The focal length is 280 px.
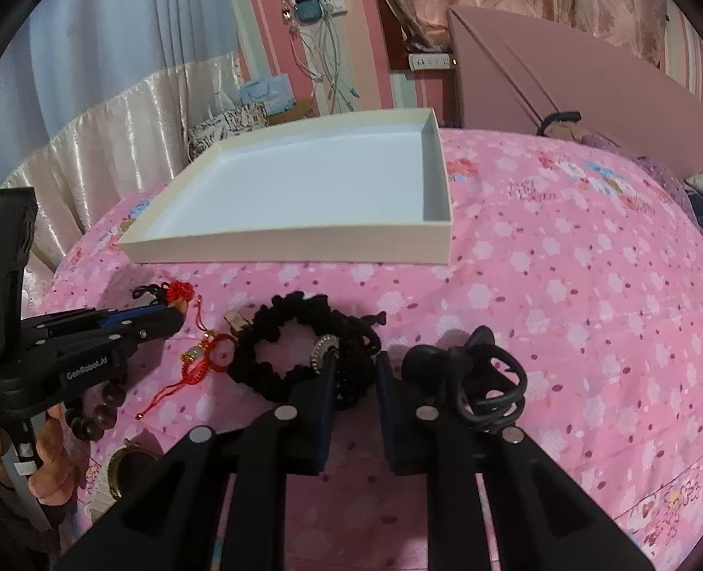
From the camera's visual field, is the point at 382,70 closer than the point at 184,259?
No

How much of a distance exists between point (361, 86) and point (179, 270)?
3.213 feet

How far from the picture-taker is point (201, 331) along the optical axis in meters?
0.174

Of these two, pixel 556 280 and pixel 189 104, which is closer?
pixel 556 280

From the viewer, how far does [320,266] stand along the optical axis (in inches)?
7.65

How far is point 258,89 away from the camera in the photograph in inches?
32.19

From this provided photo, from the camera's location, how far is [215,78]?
78.6 cm

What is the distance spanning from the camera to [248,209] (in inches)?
10.56

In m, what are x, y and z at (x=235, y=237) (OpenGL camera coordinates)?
(-0.083, 0.035, -0.190)

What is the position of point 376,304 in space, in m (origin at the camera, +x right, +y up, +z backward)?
(0.014, -0.011, -0.165)

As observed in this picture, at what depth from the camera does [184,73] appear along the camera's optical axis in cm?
51.6

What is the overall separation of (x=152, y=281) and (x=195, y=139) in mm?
626

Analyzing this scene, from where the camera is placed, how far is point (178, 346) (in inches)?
6.66

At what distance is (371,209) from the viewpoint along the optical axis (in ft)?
0.744

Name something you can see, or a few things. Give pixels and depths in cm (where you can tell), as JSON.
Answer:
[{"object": "shallow white tray", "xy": [308, 251], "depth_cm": 18.9}, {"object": "black hair clip", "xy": [481, 378], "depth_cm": 10.1}, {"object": "black braided bracelet", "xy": [303, 347]}]

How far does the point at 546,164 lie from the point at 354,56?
2.984 ft

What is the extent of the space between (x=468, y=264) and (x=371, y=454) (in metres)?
0.124

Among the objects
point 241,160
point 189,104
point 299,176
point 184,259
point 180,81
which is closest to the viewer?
point 184,259
